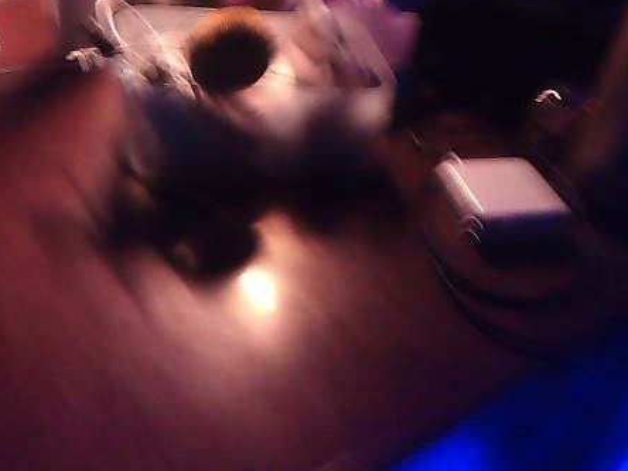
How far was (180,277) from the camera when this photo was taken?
45.9 cm

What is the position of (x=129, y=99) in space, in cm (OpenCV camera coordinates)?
(-13.9, -10.3, 48.7)

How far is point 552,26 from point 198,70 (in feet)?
2.047

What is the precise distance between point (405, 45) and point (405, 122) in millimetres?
78

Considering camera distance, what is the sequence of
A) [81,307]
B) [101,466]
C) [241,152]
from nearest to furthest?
[101,466]
[81,307]
[241,152]

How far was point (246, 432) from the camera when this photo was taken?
14.51 inches

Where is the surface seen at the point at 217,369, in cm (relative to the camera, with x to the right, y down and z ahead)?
(-6.0, 8.3, 40.0)

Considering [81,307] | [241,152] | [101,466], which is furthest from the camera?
[241,152]

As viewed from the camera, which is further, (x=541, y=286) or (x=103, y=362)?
(x=541, y=286)

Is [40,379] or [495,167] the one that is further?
[495,167]

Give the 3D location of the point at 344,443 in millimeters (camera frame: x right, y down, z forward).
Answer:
(17, 119, 369)

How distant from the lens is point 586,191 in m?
0.549

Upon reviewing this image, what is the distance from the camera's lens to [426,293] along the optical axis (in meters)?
0.475

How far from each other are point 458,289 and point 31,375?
0.293 metres

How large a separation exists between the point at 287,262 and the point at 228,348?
3.73 inches

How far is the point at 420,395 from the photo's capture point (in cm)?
40.1

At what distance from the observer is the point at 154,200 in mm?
525

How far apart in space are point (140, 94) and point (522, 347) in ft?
1.081

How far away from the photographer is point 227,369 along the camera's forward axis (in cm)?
40.1

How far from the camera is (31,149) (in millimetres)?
559

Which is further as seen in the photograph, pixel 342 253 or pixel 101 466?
pixel 342 253

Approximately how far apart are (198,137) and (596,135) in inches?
12.72

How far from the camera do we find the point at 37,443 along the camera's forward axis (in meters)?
0.351
